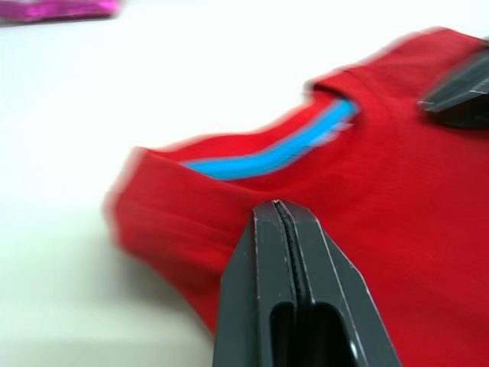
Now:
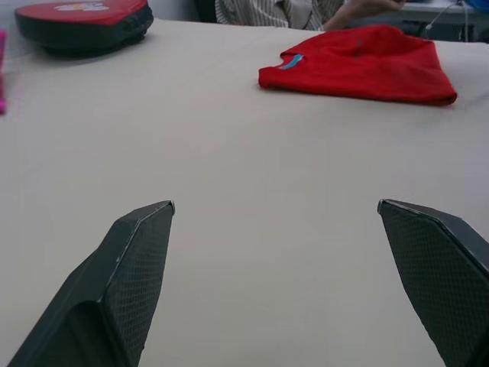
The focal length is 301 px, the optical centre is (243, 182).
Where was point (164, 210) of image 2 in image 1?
on the gripper
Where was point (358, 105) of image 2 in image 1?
out of view
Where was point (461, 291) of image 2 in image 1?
on the gripper
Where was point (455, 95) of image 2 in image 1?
out of view
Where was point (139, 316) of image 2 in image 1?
on the gripper
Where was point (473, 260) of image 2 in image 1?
on the gripper
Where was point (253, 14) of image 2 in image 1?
out of view
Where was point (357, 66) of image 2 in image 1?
out of view
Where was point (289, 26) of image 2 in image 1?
out of view
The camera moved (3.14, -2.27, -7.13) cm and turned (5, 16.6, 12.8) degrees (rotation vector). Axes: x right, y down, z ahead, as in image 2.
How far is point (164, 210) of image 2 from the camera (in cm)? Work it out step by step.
In image 1: it moves with the camera, so can't triangulate
Estimated depth ≈ 9.3 cm
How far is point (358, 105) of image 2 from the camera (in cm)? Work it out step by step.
In image 1: out of view, so can't triangulate
Estimated depth ≈ 35.2 cm
